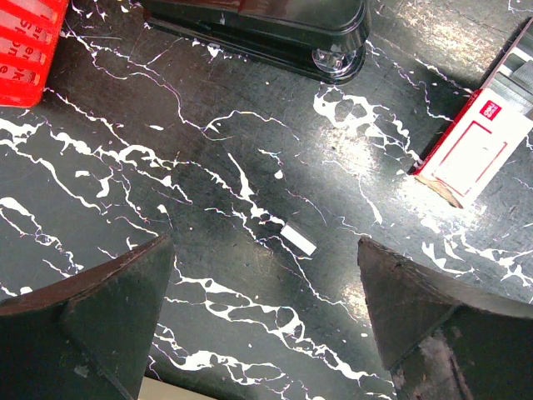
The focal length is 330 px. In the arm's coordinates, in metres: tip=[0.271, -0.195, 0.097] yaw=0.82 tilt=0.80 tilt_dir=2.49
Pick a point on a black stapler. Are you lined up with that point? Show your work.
Black stapler: pixel (275, 28)
Going straight down, the gripper lands at: (276, 221)
Offset right in the picture ≈ 0.002 m
Offset up in the picture ≈ 0.109 m
Picture right, in the arm's axes = (cos(yaw), sin(yaw)) = (cos(0.82), sin(0.82)) = (0.682, 0.731)
Picture up, in the arm's axes = (-sin(yaw), cos(yaw)) = (-0.731, 0.682)
Move = offset right × picture right + offset up × picture up = 0.002 × (0.682, 0.731) + 0.109 × (-0.731, 0.682) = (-0.078, 0.076) m
Goal = tip + move = (0.271, -0.195) + (-0.078, 0.076) = (0.193, -0.119) m
Distance to move = √((-0.078)² + 0.076²) = 0.109 m
Lined up (within 0.02 m)? 0.109 ≥ 0.02, so no
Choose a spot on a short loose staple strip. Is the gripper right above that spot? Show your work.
Short loose staple strip: pixel (299, 240)
Going straight down, the gripper lands at: (276, 221)
Offset right in the picture ≈ 0.017 m
Offset up in the picture ≈ -0.013 m
Picture right, in the arm's axes = (cos(yaw), sin(yaw)) = (cos(0.82), sin(0.82)) = (0.682, 0.731)
Picture up, in the arm's axes = (-sin(yaw), cos(yaw)) = (-0.731, 0.682)
Move = offset right × picture right + offset up × picture up = 0.017 × (0.682, 0.731) + (-0.013) × (-0.731, 0.682) = (0.021, 0.004) m
Goal = tip + move = (0.271, -0.195) + (0.021, 0.004) = (0.292, -0.191) m
Distance to move = √(0.021² + 0.004²) = 0.021 m
Lined up (within 0.02 m)? 0.021 ≥ 0.02, so no
